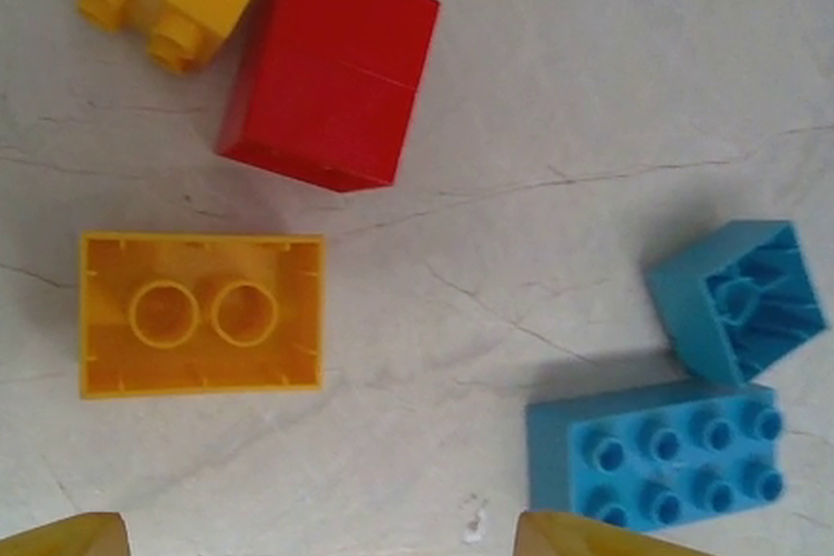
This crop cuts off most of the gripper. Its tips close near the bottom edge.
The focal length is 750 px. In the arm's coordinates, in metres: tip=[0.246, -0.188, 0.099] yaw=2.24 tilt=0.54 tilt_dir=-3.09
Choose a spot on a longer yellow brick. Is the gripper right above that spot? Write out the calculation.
Longer yellow brick: at (202, 311)
Where the gripper would land: (201, 418)
Gap right in the picture ≈ -0.003 m
Gap up in the picture ≈ 0.025 m
Picture right, in the arm's axes = (cos(yaw), sin(yaw)) = (cos(2.24), sin(2.24)) = (-0.620, 0.784)
Picture up, in the arm's axes = (-sin(yaw), cos(yaw)) = (-0.784, -0.620)
Move = gap right × picture right + gap up × picture up = -0.003 × (-0.620, 0.784) + 0.025 × (-0.784, -0.620) = (-0.018, -0.018) m
Goal = tip + move = (0.246, -0.188) + (-0.018, -0.018) = (0.228, -0.206) m
Length of the move = √((-0.018)² + (-0.018)²) = 0.025 m
Lined up (within 0.02 m)? 0.025 ≥ 0.02, so no
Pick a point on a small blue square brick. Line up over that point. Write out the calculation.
Small blue square brick: at (739, 299)
Where the gripper would land: (201, 418)
Gap right in the picture ≈ 0.139 m
Gap up in the picture ≈ 0.024 m
Picture right, in the arm's axes = (cos(yaw), sin(yaw)) = (cos(2.24), sin(2.24)) = (-0.620, 0.784)
Picture up, in the arm's axes = (-sin(yaw), cos(yaw)) = (-0.784, -0.620)
Move = gap right × picture right + gap up × picture up = 0.139 × (-0.620, 0.784) + 0.024 × (-0.784, -0.620) = (-0.105, 0.094) m
Goal = tip + move = (0.246, -0.188) + (-0.105, 0.094) = (0.141, -0.094) m
Length of the move = √((-0.105)² + 0.094²) = 0.141 m
Already lined up (within 0.02 m)? 0.141 ≥ 0.02, so no
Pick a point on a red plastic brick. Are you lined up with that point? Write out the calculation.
Red plastic brick: at (336, 65)
Where the gripper would land: (201, 418)
Gap right in the picture ≈ 0.019 m
Gap up in the picture ≈ 0.073 m
Picture right, in the arm's axes = (cos(yaw), sin(yaw)) = (cos(2.24), sin(2.24)) = (-0.620, 0.784)
Picture up, in the arm's axes = (-sin(yaw), cos(yaw)) = (-0.784, -0.620)
Move = gap right × picture right + gap up × picture up = 0.019 × (-0.620, 0.784) + 0.073 × (-0.784, -0.620) = (-0.069, -0.030) m
Goal = tip + move = (0.246, -0.188) + (-0.069, -0.030) = (0.177, -0.218) m
Length of the move = √((-0.069)² + (-0.030)²) = 0.075 m
Lined up (within 0.02 m)? 0.075 ≥ 0.02, so no
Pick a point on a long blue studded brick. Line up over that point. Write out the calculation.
Long blue studded brick: at (654, 454)
Where the gripper would land: (201, 418)
Gap right in the picture ≈ 0.103 m
Gap up in the picture ≈ -0.011 m
Picture right, in the arm's axes = (cos(yaw), sin(yaw)) = (cos(2.24), sin(2.24)) = (-0.620, 0.784)
Picture up, in the arm's axes = (-sin(yaw), cos(yaw)) = (-0.784, -0.620)
Move = gap right × picture right + gap up × picture up = 0.103 × (-0.620, 0.784) + (-0.011) × (-0.784, -0.620) = (-0.055, 0.088) m
Goal = tip + move = (0.246, -0.188) + (-0.055, 0.088) = (0.191, -0.100) m
Length of the move = √((-0.055)² + 0.088²) = 0.104 m
Already lined up (within 0.02 m)? 0.104 ≥ 0.02, so no
